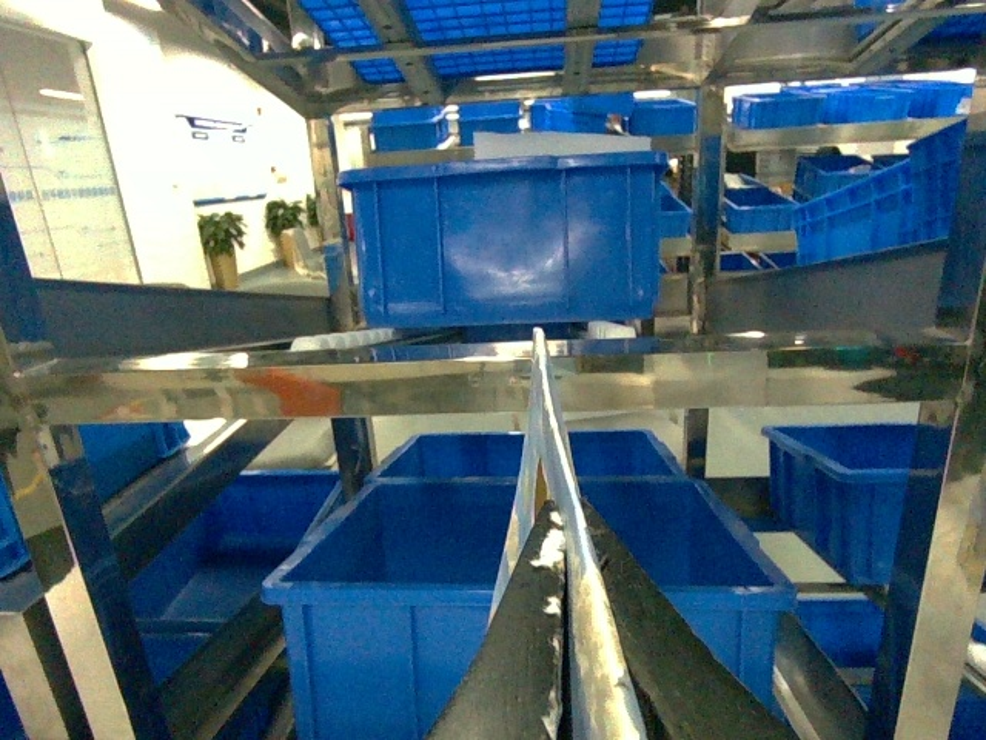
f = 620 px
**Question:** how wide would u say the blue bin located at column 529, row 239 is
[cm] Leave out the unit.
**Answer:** 17.0

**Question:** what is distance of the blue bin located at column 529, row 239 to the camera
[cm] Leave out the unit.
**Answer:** 66.4

